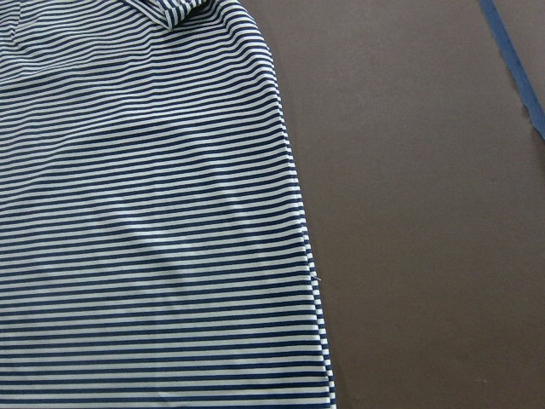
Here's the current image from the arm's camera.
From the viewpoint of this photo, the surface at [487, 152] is 0.27 meters away.
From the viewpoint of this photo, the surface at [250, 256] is 0.28 meters away.
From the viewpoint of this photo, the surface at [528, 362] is 0.23 meters away.
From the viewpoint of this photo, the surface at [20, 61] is 0.38 meters away.
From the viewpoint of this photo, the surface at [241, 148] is 0.31 meters away.
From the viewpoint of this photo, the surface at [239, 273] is 0.28 meters away.
